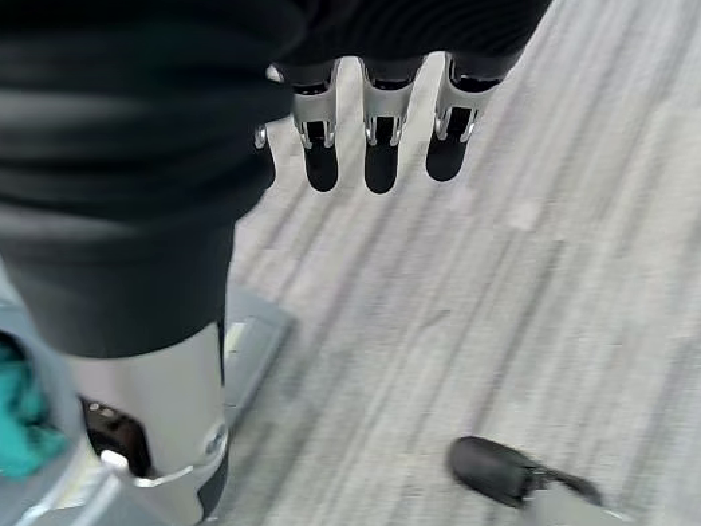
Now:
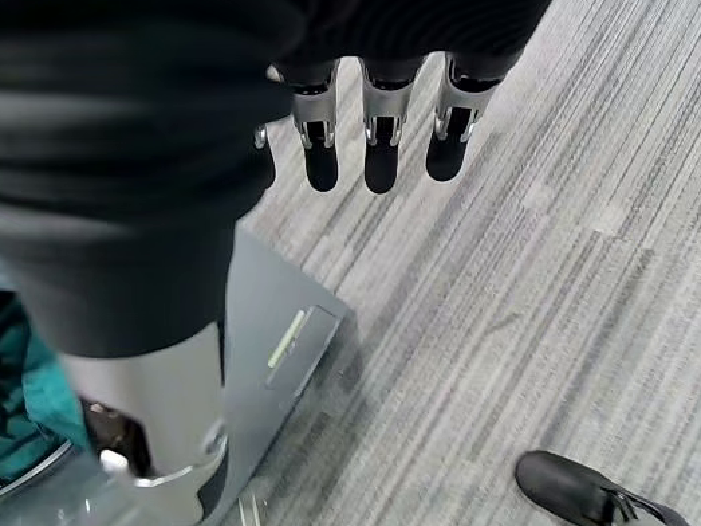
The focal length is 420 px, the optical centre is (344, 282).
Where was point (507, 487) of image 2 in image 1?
[440, 475]
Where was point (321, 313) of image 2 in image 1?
[261, 324]
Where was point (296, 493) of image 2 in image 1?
[242, 505]
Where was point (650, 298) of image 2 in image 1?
[562, 286]
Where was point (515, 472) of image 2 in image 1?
[447, 460]
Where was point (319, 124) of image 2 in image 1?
on the gripper
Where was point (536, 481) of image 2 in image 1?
[466, 465]
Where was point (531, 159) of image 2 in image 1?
hidden
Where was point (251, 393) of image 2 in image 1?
hidden
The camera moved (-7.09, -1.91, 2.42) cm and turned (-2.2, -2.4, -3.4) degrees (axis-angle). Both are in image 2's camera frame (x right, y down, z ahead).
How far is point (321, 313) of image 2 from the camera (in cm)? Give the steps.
Match in image 1: (261, 324)
Lens distortion: small
Corrected for the turn = (261, 324) rotated by (2.2, 2.4, 3.4) degrees = (278, 303)
Shift in x = 278 - 321 = -43 px
Pixels from centre = 278 - 344 = -66 px
Depth = (focal length · move right - pixels from centre · move ahead) / shift = (420 · (-7.09) - (-66) · 2.42) / (-43) = (-2977.8 - (-159.72)) / (-43) = -2818.08 / (-43) = 65.5 cm
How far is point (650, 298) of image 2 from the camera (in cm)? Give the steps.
Match in image 1: (562, 286)
Lens distortion: small
Corrected for the turn = (562, 286) rotated by (2.2, 2.4, 3.4) degrees = (585, 284)
Shift in x = 585 - 650 = -65 px
Pixels from centre = 585 - 344 = 241 px
Depth = (focal length · move right - pixels from centre · move ahead) / shift = (420 · (-7.09) - 241 · 2.42) / (-65) = (-2977.8 - 583.22) / (-65) = -3561.02 / (-65) = 54.8 cm
